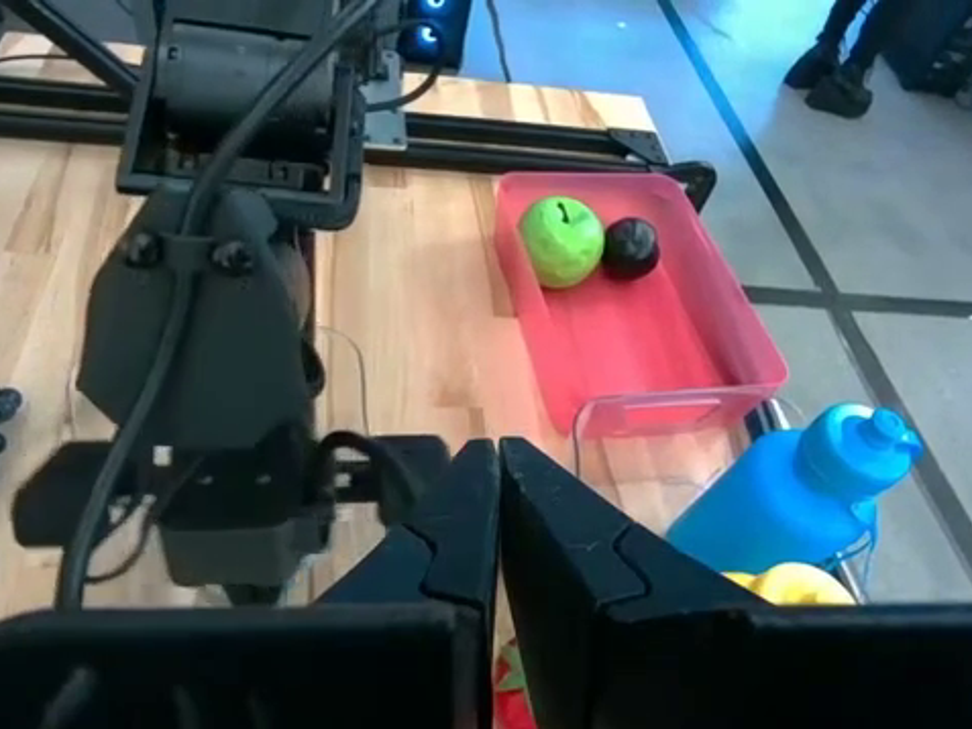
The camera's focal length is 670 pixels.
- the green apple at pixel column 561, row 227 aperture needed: 7.3 centimetres
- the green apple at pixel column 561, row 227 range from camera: 57.2 centimetres
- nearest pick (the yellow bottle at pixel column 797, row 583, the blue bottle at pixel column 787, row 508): The yellow bottle
